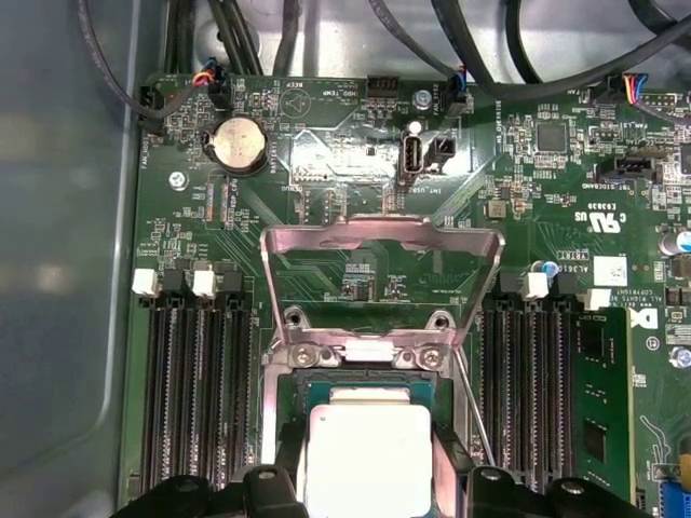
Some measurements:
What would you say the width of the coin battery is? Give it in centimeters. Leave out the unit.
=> 2.2
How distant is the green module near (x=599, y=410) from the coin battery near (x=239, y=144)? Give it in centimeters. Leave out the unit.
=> 15.8
